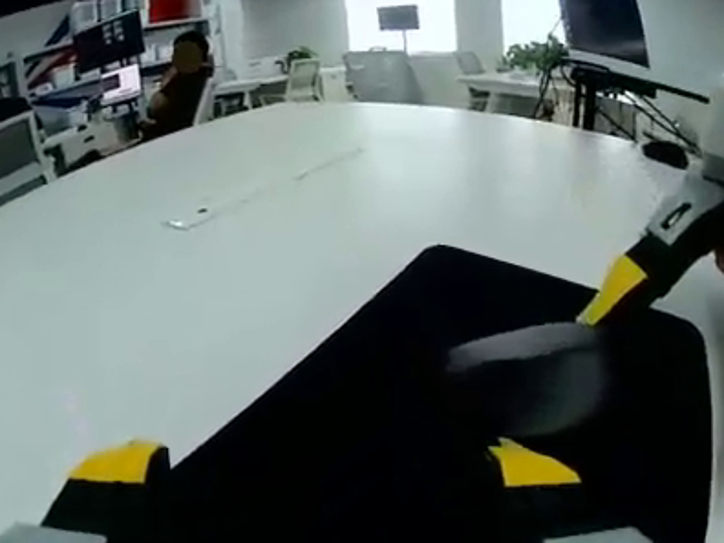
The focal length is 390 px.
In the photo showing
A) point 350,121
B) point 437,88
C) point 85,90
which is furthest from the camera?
point 437,88

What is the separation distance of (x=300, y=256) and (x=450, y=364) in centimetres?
15.6

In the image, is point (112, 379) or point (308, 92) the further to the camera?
point (308, 92)

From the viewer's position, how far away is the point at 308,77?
11.156 ft

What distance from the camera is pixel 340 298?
227 millimetres

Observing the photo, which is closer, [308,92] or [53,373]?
[53,373]

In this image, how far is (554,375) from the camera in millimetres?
125

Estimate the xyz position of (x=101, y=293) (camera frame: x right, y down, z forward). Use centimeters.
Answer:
(-19.3, 1.7, 23.9)

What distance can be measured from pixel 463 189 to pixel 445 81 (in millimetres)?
4767

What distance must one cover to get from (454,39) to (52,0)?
5.183 m

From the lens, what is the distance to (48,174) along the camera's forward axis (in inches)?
59.43

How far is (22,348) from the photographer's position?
18.3 cm

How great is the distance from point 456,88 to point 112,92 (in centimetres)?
388.4

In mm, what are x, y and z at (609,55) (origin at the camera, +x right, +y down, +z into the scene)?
(622, -516, 685)

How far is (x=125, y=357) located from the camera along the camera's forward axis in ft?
0.600

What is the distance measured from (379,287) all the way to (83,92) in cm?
497.3

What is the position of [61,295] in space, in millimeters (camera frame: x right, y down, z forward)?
(-239, 20, 239)

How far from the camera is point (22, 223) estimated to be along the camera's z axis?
1.333 ft

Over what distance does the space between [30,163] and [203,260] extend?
2032 millimetres

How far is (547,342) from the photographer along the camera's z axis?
13.7 cm

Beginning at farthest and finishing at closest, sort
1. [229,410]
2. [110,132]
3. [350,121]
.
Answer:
[110,132]
[350,121]
[229,410]

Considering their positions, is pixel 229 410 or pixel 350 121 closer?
pixel 229 410

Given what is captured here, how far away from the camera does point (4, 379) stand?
0.513 feet
